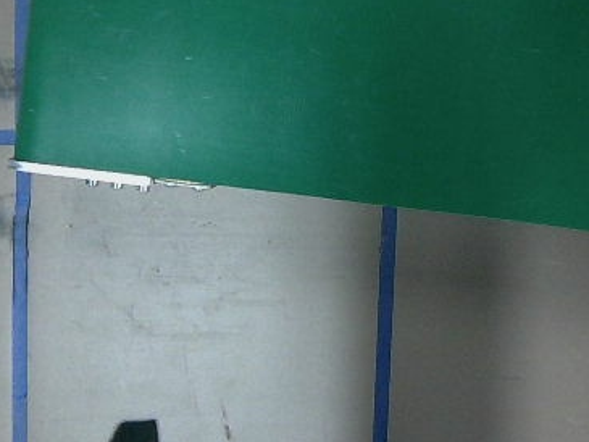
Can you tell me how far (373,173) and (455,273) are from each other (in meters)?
0.115

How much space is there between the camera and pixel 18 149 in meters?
0.424

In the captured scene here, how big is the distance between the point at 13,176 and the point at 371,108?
242mm

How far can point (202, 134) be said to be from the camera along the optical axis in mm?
421

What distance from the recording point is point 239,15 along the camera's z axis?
41.3cm

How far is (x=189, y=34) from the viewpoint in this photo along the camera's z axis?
414mm

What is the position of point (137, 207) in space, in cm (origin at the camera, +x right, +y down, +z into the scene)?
(-10.3, -0.9, 49.6)

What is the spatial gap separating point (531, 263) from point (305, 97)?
0.196 m

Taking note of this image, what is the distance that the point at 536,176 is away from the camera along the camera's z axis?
1.381ft

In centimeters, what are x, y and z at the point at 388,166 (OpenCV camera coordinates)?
(5.3, -3.1, 42.1)

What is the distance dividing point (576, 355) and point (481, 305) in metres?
0.073

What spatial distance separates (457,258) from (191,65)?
216mm

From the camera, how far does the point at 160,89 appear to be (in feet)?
1.371

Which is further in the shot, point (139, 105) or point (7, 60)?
point (7, 60)

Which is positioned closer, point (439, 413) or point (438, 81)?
point (438, 81)

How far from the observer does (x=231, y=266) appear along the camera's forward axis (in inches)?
19.69

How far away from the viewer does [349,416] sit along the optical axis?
512mm

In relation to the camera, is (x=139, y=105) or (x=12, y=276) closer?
(x=139, y=105)

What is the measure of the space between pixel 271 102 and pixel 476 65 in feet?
0.388

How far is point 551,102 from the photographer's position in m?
0.416

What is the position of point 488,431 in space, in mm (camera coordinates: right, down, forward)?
(131, 142, 511)
